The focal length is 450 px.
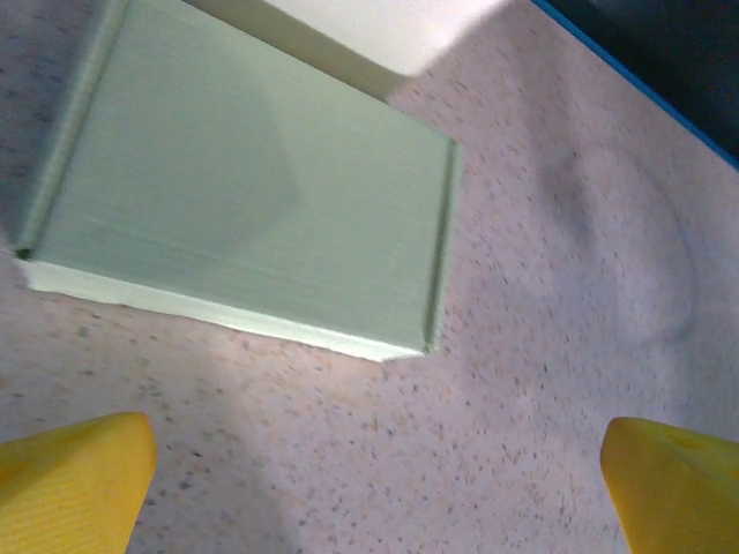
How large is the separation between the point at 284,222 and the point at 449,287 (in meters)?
0.119

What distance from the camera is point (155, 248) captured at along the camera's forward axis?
142 millimetres

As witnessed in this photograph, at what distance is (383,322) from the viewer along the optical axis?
17.9 centimetres

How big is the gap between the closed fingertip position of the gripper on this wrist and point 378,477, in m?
0.135

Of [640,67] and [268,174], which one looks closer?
[268,174]

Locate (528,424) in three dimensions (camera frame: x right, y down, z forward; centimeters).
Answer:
(9.4, 8.8, 26.6)

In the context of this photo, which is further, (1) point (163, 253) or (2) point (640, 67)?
(2) point (640, 67)

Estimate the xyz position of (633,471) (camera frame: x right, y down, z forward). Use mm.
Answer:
(49, 36, 82)

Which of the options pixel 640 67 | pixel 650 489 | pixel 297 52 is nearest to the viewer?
pixel 650 489

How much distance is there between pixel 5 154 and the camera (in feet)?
0.528

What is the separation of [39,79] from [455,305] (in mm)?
214

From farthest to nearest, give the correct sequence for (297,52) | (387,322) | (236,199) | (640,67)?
1. (640,67)
2. (297,52)
3. (387,322)
4. (236,199)

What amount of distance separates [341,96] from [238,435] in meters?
0.146

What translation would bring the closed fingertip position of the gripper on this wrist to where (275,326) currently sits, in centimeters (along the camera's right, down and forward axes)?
(-3.8, -1.5, 8.0)

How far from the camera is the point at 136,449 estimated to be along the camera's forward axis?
0.088 metres

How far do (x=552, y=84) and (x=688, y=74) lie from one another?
18.7cm

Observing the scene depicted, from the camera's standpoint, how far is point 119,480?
0.271ft

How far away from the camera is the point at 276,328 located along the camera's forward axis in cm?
17.6

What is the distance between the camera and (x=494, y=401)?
0.256 metres

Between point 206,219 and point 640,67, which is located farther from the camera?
point 640,67

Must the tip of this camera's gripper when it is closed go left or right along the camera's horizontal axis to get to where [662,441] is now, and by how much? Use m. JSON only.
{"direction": "right", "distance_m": 0.049}

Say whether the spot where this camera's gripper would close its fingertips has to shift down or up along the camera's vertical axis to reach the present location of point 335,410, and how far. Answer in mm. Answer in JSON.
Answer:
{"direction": "down", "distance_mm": 28}

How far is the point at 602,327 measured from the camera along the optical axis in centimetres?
31.5

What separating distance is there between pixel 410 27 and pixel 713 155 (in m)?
0.424

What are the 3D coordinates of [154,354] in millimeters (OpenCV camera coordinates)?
(-84, 31, 175)

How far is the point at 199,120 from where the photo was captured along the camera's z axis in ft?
0.506

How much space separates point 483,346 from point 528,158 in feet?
0.446
